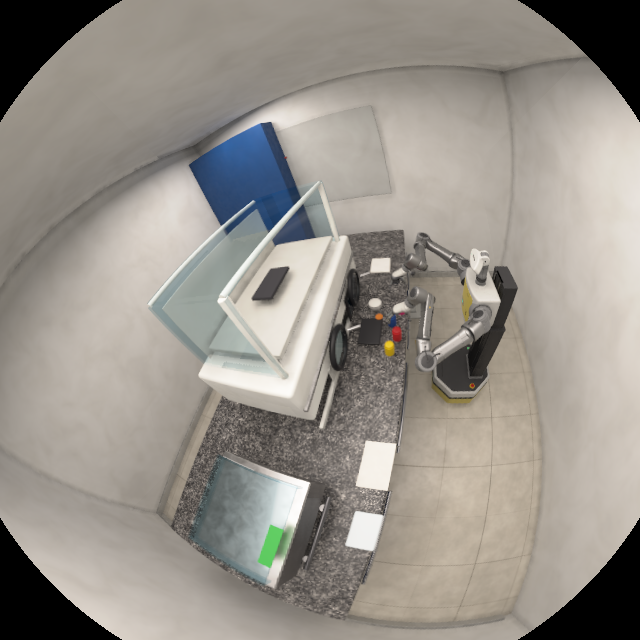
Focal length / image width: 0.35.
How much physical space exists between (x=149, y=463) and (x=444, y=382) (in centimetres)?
315.5

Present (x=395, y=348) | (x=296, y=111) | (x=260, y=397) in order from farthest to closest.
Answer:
(x=296, y=111), (x=395, y=348), (x=260, y=397)

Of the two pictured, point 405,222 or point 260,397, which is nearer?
point 260,397

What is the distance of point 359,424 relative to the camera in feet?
3.66

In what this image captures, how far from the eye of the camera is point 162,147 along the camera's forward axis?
138.9 centimetres

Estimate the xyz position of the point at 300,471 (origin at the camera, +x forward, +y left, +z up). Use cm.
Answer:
(101.8, 10.4, -80.6)

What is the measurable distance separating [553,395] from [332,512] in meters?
1.96

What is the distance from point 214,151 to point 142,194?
0.98m

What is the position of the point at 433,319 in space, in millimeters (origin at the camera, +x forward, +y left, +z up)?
(2438, -1333, 6)

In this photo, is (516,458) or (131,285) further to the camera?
(131,285)

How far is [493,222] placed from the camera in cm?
200.8

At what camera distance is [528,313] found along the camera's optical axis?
1701mm

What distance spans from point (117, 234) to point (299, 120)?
7.309 feet

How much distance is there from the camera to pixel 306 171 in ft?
7.39

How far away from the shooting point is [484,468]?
124.2cm

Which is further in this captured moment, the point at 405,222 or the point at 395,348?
the point at 405,222

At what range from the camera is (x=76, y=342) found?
3.766 ft

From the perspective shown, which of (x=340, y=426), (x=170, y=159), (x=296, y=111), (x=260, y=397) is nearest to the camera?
(x=260, y=397)

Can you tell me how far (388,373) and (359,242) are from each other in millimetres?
1604

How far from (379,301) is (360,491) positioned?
124.9cm

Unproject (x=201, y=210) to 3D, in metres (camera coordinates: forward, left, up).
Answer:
(2.477, 1.568, 1.449)

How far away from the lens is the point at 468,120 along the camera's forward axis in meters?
1.27

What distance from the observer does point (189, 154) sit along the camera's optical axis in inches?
82.31
